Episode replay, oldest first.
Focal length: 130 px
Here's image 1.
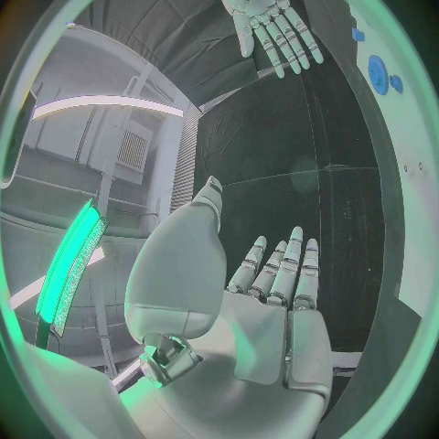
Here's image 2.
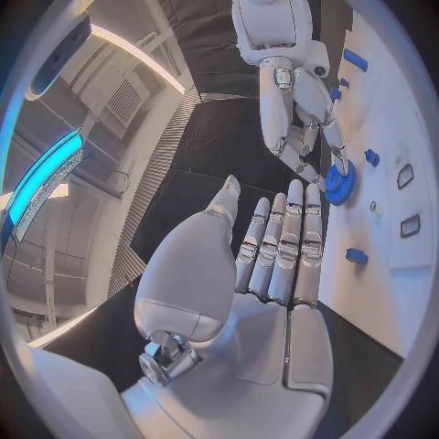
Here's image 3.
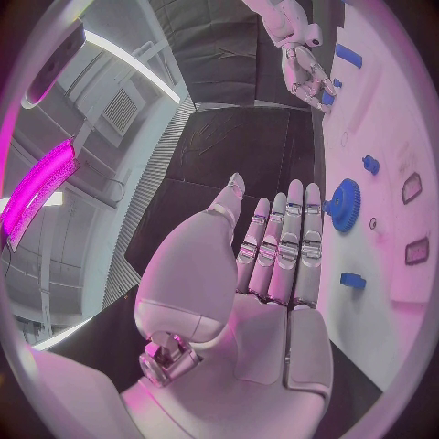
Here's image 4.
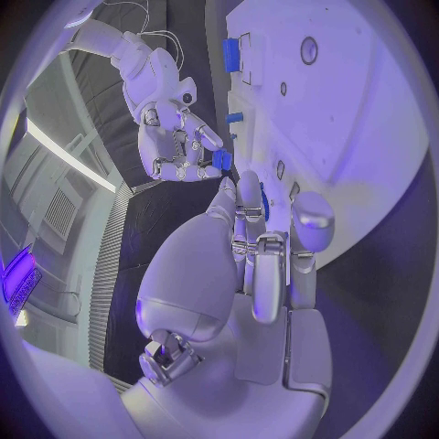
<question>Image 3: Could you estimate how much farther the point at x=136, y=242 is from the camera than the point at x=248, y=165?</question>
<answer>24.6 centimeters</answer>
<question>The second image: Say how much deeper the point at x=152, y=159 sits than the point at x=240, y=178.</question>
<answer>53.9 centimeters</answer>
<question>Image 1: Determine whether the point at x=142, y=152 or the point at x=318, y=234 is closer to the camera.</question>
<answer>The point at x=318, y=234</answer>
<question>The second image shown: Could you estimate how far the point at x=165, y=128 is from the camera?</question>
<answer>140.5 centimeters</answer>
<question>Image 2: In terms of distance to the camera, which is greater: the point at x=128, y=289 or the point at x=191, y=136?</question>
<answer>The point at x=191, y=136</answer>
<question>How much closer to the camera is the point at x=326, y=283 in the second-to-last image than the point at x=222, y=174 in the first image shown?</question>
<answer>80.4 centimeters</answer>
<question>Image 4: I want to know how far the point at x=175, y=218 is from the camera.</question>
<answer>98.6 centimeters</answer>
